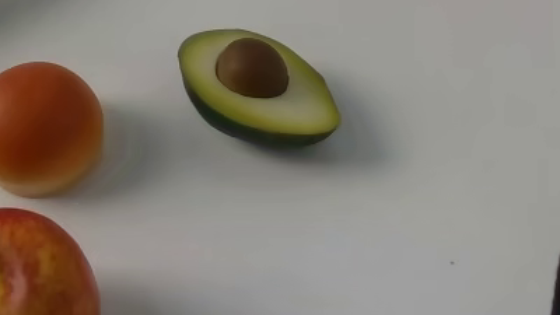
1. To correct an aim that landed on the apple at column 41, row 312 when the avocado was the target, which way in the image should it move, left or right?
right
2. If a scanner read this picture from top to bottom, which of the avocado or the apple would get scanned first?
the avocado
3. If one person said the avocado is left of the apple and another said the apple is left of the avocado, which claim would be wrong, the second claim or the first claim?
the first claim
